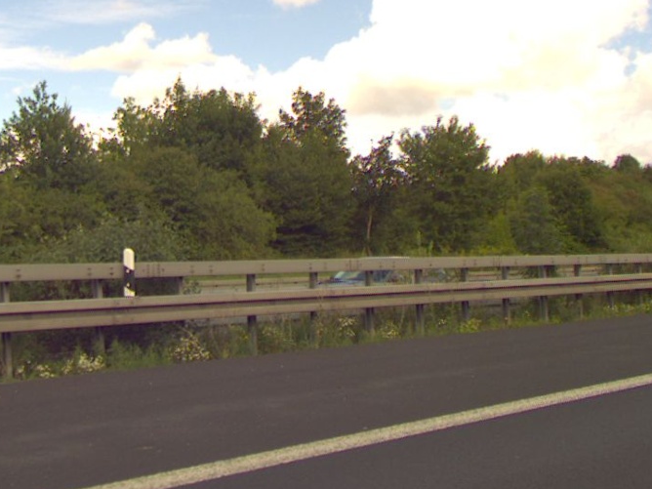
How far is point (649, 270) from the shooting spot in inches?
864

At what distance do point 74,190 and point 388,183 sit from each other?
1787 cm

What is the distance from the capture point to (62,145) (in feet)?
126

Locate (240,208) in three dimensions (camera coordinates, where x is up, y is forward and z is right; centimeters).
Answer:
(147, 4164, -366)

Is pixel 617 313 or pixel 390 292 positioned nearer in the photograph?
pixel 390 292

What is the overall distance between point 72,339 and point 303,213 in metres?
35.3

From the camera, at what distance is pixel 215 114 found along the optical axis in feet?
155

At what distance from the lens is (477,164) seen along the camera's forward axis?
56.3 metres

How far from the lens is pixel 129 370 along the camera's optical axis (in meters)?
9.81

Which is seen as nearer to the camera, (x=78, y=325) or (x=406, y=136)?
(x=78, y=325)

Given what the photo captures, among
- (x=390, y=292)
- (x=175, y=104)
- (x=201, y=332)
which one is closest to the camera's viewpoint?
(x=201, y=332)

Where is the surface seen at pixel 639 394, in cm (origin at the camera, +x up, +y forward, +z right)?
(-129, 956, 273)

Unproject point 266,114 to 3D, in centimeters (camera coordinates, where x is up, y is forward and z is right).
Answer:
(633, 4970, -303)

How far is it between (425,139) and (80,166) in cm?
2458

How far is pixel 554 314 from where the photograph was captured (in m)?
18.5

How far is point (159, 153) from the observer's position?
4069 centimetres

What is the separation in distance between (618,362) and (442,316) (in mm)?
4041

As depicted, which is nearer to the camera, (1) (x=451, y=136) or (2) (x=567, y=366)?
(2) (x=567, y=366)

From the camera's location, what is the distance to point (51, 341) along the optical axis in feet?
39.6

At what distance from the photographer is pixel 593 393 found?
952cm

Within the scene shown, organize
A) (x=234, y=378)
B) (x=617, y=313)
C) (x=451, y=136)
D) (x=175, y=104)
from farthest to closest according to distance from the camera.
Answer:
(x=451, y=136) > (x=175, y=104) > (x=617, y=313) > (x=234, y=378)

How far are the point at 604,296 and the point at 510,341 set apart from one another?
9600 mm

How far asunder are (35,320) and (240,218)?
31.3 metres
